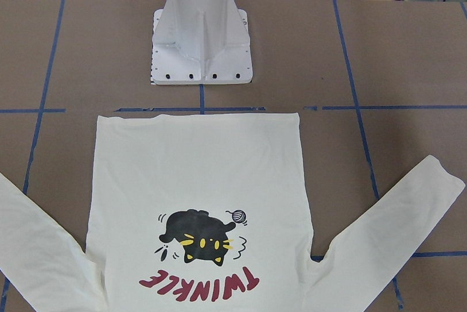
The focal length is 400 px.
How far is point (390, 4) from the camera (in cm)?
119.4
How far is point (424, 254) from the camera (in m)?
0.863
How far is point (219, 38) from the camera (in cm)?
100.2
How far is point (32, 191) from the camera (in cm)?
88.5
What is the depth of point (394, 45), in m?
1.126
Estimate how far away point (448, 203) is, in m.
0.919
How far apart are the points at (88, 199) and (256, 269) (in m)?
0.401
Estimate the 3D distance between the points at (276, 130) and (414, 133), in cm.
35.4
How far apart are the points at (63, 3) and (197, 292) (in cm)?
91.3
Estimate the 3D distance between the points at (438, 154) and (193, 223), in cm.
62.4
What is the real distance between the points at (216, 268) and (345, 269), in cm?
27.2
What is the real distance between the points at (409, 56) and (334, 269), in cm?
68.8
